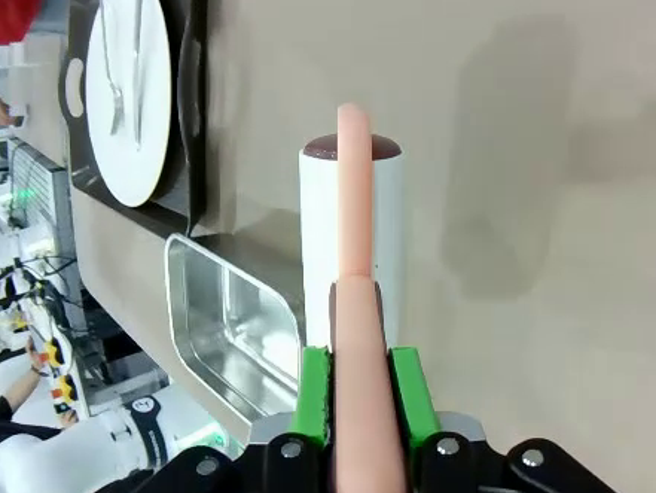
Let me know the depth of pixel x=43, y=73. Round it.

163 cm

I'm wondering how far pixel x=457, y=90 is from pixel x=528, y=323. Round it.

13 cm

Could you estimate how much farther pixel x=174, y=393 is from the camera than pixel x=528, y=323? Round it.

61 cm

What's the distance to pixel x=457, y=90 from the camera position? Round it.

27 cm

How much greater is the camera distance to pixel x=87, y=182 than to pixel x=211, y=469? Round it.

60 cm

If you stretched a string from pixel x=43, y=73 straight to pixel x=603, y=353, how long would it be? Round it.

191 cm

